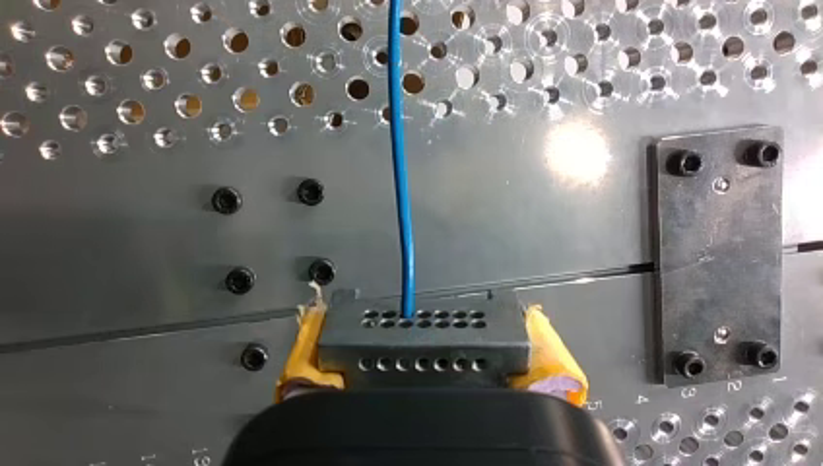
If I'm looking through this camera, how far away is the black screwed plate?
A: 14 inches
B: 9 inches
B: 9 inches

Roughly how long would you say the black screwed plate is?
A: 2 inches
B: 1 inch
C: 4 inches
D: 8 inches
C: 4 inches

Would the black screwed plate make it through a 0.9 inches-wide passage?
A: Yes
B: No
B: No

